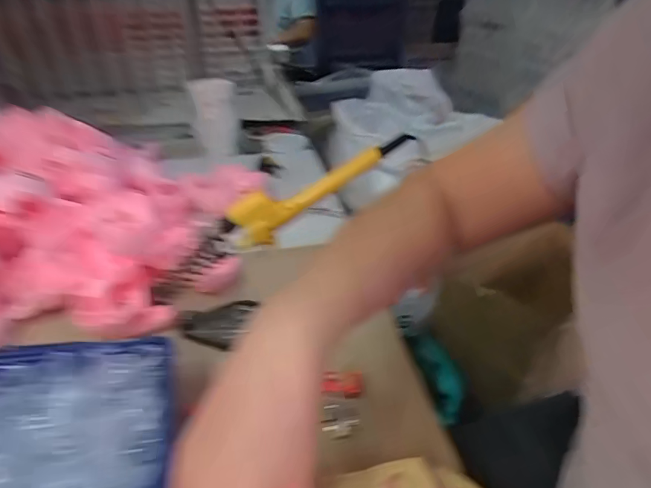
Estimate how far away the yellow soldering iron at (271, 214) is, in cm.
37.7
